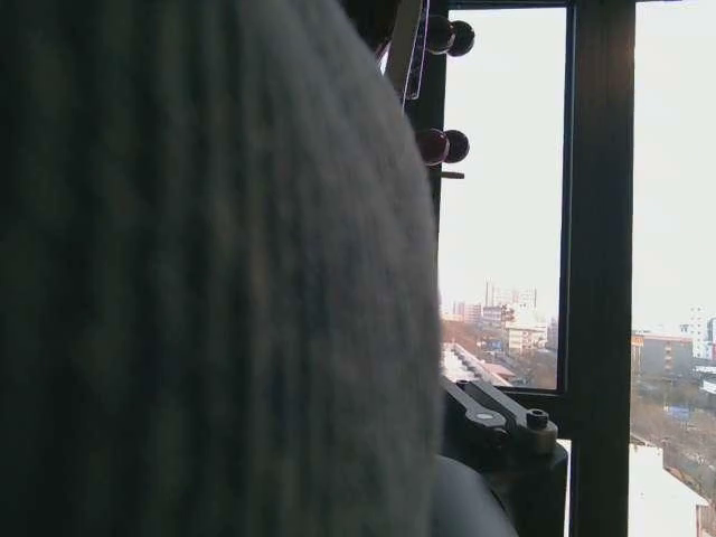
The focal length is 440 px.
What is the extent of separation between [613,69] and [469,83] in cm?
36.0

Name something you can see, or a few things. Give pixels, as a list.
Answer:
- grey-blue cloth [203, 281]

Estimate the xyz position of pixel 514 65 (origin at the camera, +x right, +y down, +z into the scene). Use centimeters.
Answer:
(43.7, -56.5, 119.1)

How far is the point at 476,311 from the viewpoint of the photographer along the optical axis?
1170mm

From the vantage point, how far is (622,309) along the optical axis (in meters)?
1.073

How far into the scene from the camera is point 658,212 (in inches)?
42.72

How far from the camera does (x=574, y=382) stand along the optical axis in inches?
43.06

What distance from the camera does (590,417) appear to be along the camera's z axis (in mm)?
1082

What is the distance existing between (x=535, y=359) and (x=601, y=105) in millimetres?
678

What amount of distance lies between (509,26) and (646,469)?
1.208m

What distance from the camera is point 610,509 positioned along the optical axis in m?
1.059

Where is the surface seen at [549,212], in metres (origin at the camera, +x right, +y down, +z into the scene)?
(0.517, -0.156, 1.154)

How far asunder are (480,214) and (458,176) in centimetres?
12.3

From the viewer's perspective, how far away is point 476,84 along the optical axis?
47.44 inches

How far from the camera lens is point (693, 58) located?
1094 millimetres
